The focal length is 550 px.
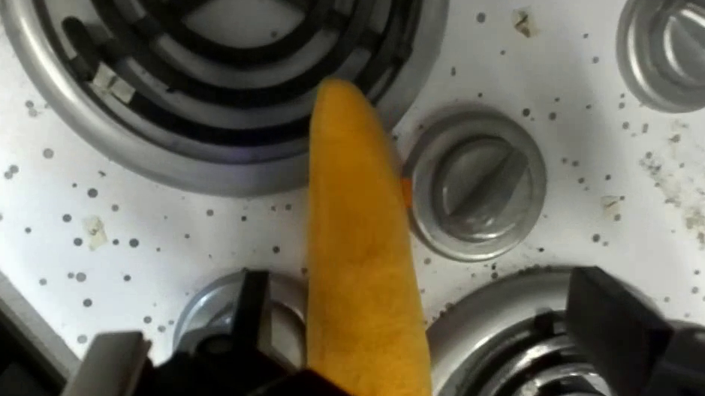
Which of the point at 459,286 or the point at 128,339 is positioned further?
the point at 459,286

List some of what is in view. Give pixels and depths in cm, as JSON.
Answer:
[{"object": "toy carrot", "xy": [363, 256], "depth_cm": 15.2}]

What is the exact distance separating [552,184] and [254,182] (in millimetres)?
112

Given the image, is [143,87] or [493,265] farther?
[493,265]

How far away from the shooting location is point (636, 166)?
0.720 ft

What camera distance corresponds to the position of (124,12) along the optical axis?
0.163m

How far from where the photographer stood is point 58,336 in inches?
6.78

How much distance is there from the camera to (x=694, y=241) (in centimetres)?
23.3

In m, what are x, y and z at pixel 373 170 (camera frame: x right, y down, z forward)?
(0.006, -0.007, 0.151)

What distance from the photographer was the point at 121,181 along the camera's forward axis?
0.171 meters

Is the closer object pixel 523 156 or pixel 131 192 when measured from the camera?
pixel 131 192

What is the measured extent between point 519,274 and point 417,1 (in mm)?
108

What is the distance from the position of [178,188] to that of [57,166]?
3.6 cm

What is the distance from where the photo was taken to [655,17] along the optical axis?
0.658 ft

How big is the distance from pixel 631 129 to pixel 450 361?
4.41 inches

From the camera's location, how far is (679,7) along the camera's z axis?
198 mm

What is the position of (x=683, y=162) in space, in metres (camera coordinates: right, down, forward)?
(0.130, -0.014, 0.224)

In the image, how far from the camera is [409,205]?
19.2cm
